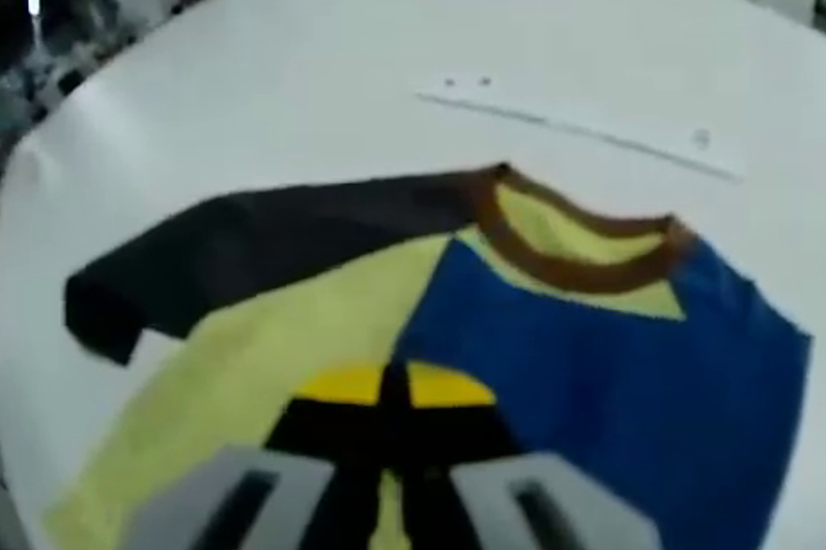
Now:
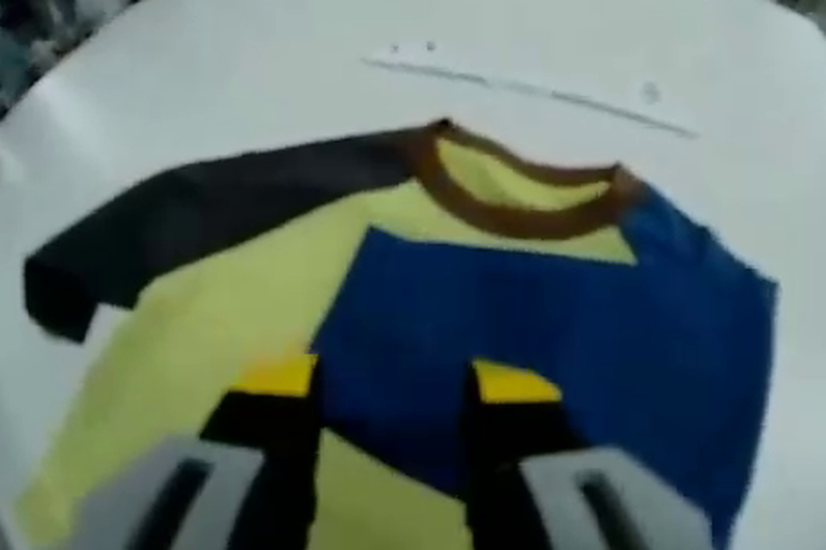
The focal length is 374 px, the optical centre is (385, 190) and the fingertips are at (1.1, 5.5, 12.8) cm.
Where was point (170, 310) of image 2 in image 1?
[224, 346]
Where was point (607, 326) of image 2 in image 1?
[652, 380]
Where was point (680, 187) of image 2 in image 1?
[723, 232]
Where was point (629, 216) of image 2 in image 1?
[680, 270]
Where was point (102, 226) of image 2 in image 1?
[151, 251]
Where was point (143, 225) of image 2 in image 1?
[192, 253]
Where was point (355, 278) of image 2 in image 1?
[413, 326]
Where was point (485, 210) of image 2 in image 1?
[542, 262]
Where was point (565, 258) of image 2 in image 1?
[616, 313]
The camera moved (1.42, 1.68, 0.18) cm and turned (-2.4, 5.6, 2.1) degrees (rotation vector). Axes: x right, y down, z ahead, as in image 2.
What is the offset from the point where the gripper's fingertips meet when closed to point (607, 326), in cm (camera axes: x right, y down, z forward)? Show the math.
In image 1: (652, 380)
Lens distortion: too large to triangulate
Estimated depth ~ 13.8 cm
Right of the camera ~ 10.0 cm
Down from the camera ~ 6.1 cm
Offset = (right, down, depth) - fingertips = (10.0, 6.1, 13.8) - (1.1, 5.5, 12.8) = (8.9, 0.6, 1.0) cm
Between the fingers? no
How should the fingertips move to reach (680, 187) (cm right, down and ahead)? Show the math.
In image 1: (723, 232)
Lens distortion: too large to triangulate
Estimated depth ~ 18.0 cm
Right of the camera ~ 18.4 cm
Down from the camera ~ -0.2 cm
Offset = (right, down, depth) - fingertips = (18.4, -0.2, 18.0) - (1.1, 5.5, 12.8) = (17.3, -5.7, 5.2) cm
Between the fingers? no
